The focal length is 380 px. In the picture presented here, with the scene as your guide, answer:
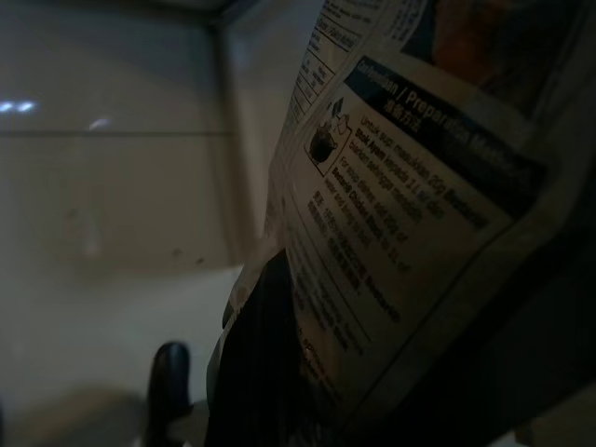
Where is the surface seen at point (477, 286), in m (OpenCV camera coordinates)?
(0.030, 0.011, 0.064)

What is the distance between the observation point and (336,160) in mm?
78

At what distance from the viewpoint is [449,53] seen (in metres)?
0.079

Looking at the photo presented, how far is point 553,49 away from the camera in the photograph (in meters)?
0.061

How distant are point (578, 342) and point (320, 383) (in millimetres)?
42

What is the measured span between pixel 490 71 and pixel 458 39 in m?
0.013

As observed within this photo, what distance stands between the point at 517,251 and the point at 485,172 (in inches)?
0.60

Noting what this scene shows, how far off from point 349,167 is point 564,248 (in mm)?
38

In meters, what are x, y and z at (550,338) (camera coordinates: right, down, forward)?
(0.037, 0.017, 0.056)

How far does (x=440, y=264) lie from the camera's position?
7.1 centimetres

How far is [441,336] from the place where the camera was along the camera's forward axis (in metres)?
0.069

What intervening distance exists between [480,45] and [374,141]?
2.8 centimetres

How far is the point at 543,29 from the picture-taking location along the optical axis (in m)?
0.063

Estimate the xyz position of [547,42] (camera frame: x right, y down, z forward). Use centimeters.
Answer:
(4.0, -3.0, 6.3)

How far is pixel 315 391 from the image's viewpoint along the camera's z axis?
73 mm

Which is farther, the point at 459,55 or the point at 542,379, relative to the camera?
the point at 459,55

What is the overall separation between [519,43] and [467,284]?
0.043 metres

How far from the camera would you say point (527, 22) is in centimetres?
6.6

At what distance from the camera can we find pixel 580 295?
0.052m
